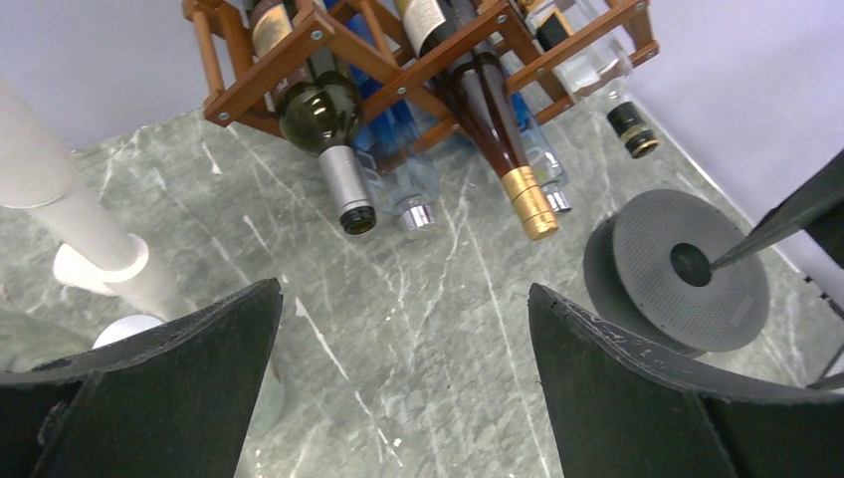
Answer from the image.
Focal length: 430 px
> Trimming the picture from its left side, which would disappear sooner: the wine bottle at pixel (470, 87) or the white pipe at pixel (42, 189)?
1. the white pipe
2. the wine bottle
1. the white pipe
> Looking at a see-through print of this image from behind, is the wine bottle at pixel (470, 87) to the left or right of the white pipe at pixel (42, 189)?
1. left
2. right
1. left
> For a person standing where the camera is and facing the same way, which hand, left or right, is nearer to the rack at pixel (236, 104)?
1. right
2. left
2. left
